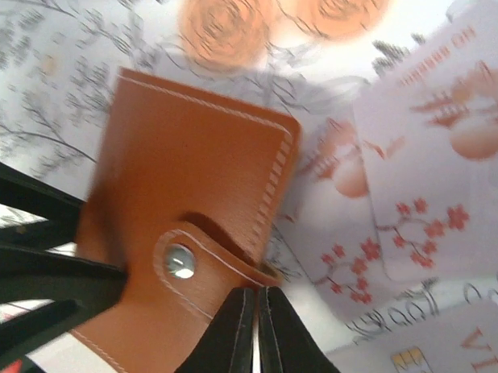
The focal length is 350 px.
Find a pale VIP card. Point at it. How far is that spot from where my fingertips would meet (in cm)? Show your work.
Where the fingertips would meet: at (260, 305), depth ≈ 9.5 cm
Pale VIP card: at (483, 196), depth ≈ 8.9 cm
Forward = object depth − fingertip depth = 8.9 − 9.5 = -0.6 cm
Right of the fingertips ≈ 5.8 cm
Down from the fingertips ≈ -3.0 cm
Total distance = √(forward² + right² + down²) = √((-0.6)² + 5.8² + (-3.0)²) = 6.6 cm
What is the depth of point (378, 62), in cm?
10.1
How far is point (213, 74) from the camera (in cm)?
12.4
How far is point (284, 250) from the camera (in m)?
0.113
